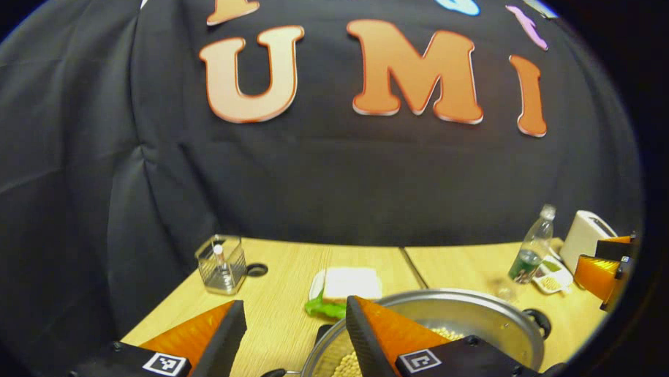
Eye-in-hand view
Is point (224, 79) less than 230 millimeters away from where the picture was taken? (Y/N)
N.
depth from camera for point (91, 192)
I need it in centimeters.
40.3 centimeters from the camera.
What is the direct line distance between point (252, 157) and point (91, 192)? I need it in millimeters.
The distance is about 532 millimeters.
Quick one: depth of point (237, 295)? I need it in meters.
0.439 meters or so.
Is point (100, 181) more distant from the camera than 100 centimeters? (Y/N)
N.
